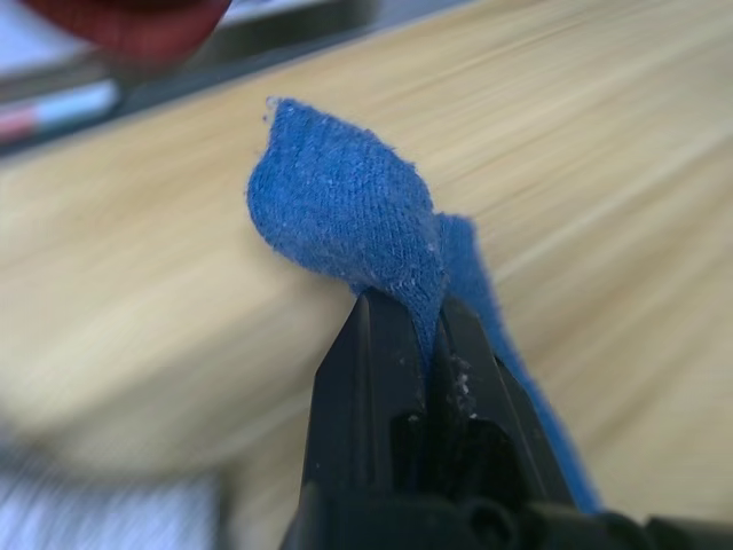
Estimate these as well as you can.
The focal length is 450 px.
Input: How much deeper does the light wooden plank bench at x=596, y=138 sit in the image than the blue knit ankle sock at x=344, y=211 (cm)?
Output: Relative to the camera, the light wooden plank bench at x=596, y=138 is deeper than the blue knit ankle sock at x=344, y=211 by 8.8cm.
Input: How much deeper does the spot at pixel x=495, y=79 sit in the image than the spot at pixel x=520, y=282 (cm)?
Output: Relative to the camera, the spot at pixel x=495, y=79 is deeper than the spot at pixel x=520, y=282 by 4.7cm.
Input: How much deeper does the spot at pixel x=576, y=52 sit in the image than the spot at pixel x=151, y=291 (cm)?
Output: Relative to the camera, the spot at pixel x=576, y=52 is deeper than the spot at pixel x=151, y=291 by 6.6cm.
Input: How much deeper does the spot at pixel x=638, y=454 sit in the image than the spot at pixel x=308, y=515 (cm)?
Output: Relative to the camera, the spot at pixel x=638, y=454 is deeper than the spot at pixel x=308, y=515 by 7.2cm.
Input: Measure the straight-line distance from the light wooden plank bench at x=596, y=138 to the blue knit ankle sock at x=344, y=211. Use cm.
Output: Measured in 3D, the distance from the light wooden plank bench at x=596, y=138 to the blue knit ankle sock at x=344, y=211 is 13.7cm.
